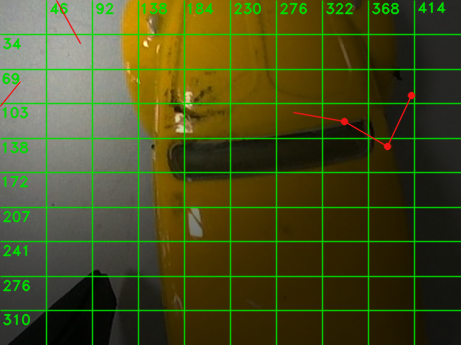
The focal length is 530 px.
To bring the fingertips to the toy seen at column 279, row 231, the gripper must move 0.005 meters left, 0.019 meters up and 0.012 meters back.
